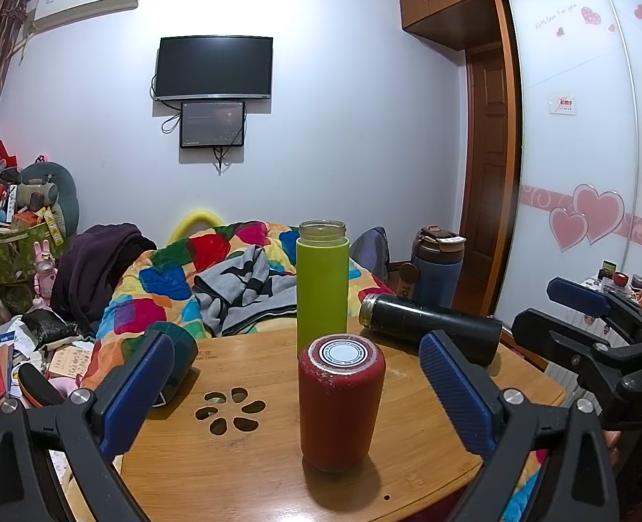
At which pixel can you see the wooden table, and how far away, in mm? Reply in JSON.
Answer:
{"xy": [248, 492], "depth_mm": 191}

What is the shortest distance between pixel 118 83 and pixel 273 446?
6.852ft

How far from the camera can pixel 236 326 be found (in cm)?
64.0

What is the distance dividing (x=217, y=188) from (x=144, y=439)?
1.794 m

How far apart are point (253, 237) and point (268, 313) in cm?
41.9

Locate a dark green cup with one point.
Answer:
(174,362)

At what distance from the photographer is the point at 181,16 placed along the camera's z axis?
1297 mm

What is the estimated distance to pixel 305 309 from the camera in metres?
0.353

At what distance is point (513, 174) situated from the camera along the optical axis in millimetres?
1308

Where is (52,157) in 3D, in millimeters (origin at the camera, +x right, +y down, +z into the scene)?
(-1756, -675, 1267)

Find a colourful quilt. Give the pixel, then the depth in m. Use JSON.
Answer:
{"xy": [181, 279], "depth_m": 0.832}

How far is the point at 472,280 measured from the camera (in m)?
2.496

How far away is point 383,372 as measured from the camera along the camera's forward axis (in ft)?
0.613

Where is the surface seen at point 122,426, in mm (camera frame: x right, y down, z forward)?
(-55, 49, 62)

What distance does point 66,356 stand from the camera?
0.533 meters

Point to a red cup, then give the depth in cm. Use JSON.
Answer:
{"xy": [341, 402], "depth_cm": 17.7}

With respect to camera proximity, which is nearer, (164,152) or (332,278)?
(332,278)

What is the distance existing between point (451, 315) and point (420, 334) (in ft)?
0.171

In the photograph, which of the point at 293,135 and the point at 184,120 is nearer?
the point at 184,120

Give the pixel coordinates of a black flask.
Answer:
(430, 328)

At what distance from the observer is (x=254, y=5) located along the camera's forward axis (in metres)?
1.437

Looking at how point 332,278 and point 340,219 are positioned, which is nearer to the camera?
point 332,278
